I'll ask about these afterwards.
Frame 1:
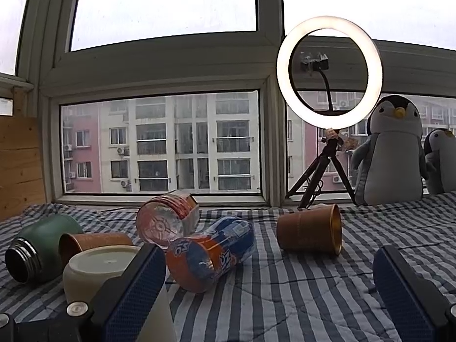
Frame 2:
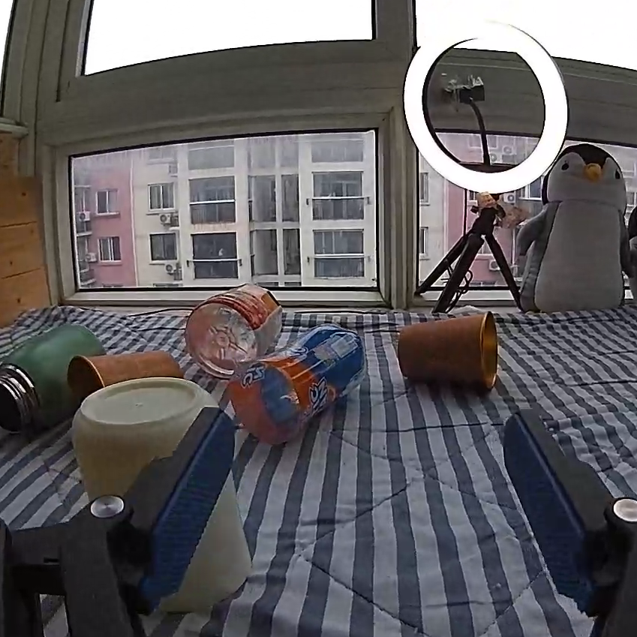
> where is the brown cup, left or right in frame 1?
Right.
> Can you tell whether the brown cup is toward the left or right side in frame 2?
Right.
